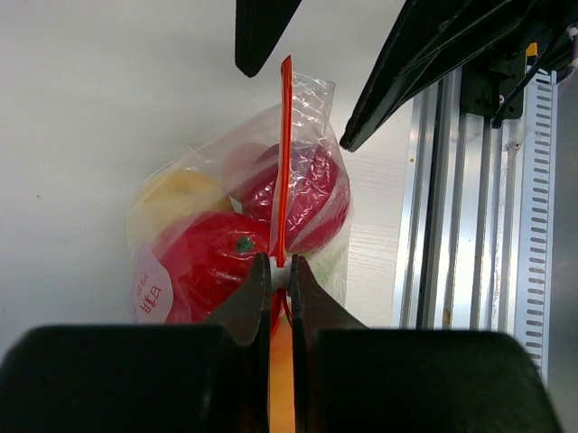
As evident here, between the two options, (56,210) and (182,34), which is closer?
(56,210)

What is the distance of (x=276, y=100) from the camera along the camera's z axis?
0.362 m

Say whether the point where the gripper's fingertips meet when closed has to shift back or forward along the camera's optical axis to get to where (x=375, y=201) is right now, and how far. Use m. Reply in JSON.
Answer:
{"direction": "forward", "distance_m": 0.213}

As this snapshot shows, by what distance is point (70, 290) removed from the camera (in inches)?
12.33

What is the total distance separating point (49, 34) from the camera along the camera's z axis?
342mm

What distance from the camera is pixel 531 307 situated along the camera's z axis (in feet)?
1.206

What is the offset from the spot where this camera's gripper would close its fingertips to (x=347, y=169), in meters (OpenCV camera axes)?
(0.060, -0.071, 0.213)

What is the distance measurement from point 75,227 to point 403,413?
35.8cm

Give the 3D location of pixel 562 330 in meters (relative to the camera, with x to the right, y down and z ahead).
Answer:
(0.289, 0.118, 0.370)

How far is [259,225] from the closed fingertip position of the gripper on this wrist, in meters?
0.034

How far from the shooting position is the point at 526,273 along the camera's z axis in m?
0.372

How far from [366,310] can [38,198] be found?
326mm

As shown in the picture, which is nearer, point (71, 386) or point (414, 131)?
point (71, 386)

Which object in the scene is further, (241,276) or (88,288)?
(88,288)

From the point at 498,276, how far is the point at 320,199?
0.947ft

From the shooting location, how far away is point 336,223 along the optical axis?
186mm

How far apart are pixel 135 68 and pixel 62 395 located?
1.262 feet

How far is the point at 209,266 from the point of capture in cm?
15.4

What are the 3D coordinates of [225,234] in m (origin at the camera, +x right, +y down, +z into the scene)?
(-0.030, 0.007, 0.163)

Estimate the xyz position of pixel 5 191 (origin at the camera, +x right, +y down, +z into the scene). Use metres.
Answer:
(-0.259, -0.026, 0.317)

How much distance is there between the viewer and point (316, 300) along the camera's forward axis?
0.094 metres

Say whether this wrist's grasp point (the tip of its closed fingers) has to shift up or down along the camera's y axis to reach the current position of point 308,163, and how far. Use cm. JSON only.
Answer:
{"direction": "up", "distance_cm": 4.7}

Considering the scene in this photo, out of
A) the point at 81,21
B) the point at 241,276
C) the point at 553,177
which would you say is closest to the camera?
the point at 241,276

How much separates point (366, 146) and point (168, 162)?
0.659 ft

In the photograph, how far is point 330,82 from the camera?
369 mm

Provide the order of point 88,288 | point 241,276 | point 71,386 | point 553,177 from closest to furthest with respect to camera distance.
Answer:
point 71,386 < point 241,276 < point 88,288 < point 553,177

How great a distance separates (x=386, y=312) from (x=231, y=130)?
23.6cm
